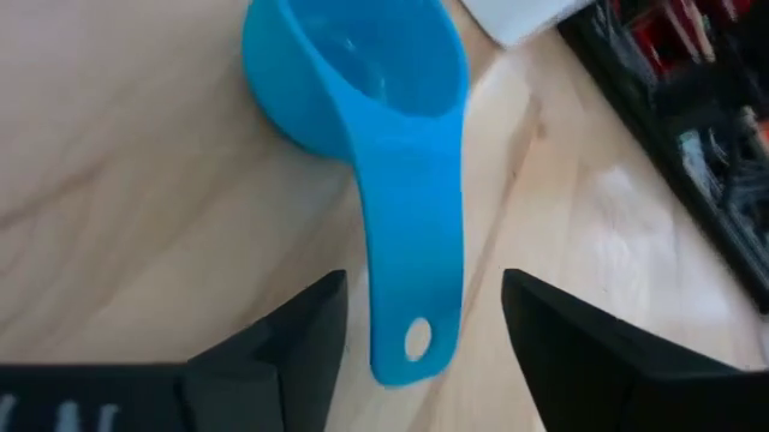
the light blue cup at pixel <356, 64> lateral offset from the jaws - Left: 2 centimeters.
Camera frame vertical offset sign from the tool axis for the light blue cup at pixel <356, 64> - Up.
